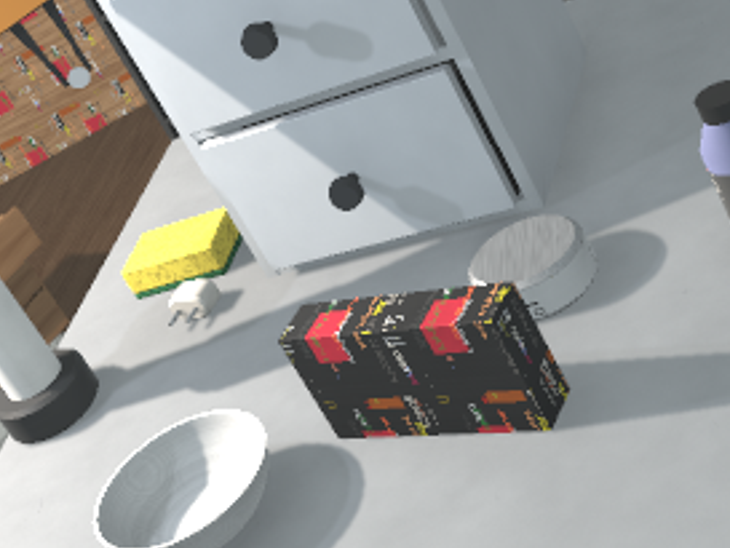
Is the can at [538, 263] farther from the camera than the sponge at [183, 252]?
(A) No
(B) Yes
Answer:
A
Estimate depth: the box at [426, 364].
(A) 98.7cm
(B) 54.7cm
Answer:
A
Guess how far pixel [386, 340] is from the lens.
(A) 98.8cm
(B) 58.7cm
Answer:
A
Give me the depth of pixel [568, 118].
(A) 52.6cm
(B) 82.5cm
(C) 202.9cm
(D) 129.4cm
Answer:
D
